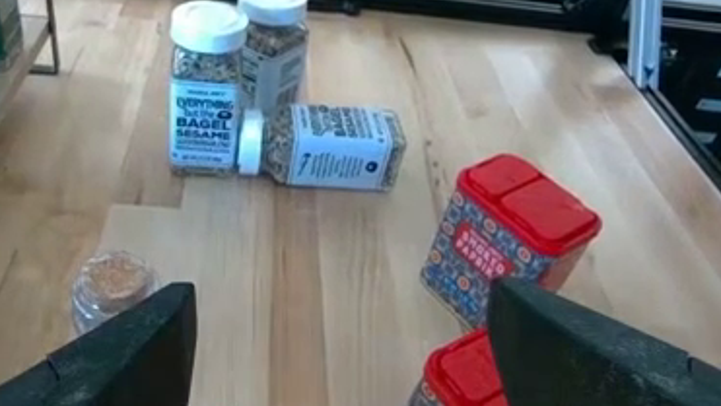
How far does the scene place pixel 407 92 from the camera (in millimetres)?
553

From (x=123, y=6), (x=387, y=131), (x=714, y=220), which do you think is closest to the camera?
(x=387, y=131)

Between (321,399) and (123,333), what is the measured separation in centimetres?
24.6

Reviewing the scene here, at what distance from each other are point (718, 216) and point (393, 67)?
281mm

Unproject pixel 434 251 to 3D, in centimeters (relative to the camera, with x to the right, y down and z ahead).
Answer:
(4.1, 2.8, 37.2)

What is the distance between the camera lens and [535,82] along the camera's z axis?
0.609 meters

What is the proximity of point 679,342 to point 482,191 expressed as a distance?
164mm

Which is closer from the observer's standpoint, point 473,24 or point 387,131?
point 387,131

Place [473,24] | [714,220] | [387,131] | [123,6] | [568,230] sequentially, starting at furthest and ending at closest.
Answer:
[473,24], [123,6], [714,220], [387,131], [568,230]

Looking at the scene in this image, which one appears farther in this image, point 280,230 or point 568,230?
point 280,230

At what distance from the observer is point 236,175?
0.423 meters

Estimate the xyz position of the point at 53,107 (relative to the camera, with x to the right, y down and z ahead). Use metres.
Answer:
(-0.227, -0.071, 0.440)

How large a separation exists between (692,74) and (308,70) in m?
0.463

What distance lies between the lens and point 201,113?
38.1 cm

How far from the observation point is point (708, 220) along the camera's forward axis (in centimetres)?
49.4

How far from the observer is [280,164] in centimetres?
41.1

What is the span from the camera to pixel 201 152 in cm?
40.0

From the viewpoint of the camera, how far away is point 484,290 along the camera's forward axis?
1.144ft

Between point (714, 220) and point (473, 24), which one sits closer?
point (714, 220)

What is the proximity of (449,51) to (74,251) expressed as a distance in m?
0.415

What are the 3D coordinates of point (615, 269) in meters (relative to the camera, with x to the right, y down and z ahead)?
(0.162, 0.043, 0.431)

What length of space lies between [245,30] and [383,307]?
0.591 feet

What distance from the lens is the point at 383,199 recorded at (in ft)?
1.431
